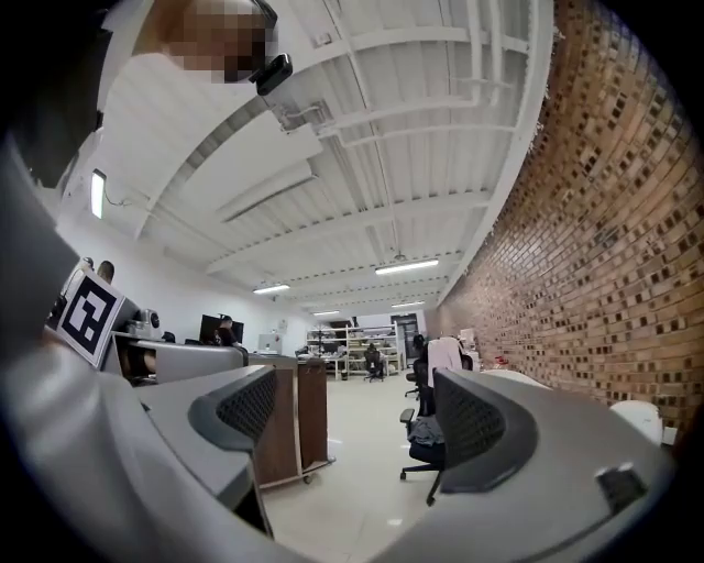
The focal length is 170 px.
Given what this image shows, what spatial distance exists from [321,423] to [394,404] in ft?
7.527

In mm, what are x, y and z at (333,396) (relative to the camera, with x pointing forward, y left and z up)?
(3414, 504, -2619)

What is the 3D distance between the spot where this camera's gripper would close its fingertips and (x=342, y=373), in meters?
6.021

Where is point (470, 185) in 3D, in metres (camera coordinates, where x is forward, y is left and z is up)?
(1.728, -1.501, 1.294)

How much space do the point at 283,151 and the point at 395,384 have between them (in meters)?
5.322

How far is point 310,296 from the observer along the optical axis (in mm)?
5733

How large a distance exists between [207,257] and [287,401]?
3.811m

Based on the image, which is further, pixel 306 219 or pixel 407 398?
pixel 407 398

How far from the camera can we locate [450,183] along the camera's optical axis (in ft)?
5.695

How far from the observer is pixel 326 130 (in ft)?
3.255

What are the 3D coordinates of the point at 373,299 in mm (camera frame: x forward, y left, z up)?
(5769, -630, -553)

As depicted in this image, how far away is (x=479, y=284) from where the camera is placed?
8.218 feet

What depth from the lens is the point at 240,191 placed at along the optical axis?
4.520 ft

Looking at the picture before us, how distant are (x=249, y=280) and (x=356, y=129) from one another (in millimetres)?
4522

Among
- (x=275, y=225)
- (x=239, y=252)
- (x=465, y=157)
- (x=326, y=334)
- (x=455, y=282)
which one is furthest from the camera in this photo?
(x=326, y=334)

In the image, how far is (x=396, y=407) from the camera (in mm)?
2592

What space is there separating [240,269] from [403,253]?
12.905 ft

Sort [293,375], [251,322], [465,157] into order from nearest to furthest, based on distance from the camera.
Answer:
[293,375], [465,157], [251,322]

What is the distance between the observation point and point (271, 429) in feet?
2.623

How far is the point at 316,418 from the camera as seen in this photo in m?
1.077

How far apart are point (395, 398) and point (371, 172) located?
4.026 metres

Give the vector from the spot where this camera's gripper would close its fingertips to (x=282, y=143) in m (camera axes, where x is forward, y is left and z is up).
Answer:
(0.903, 0.569, 1.158)

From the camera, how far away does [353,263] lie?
147.38 inches

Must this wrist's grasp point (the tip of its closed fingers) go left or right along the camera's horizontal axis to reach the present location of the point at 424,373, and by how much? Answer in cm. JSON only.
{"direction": "right", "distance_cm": 61.6}

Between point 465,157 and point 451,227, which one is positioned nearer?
point 465,157

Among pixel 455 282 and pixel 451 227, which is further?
pixel 455 282

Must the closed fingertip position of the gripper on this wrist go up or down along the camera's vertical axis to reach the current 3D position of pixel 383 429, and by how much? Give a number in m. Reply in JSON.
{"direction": "down", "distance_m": 1.958}
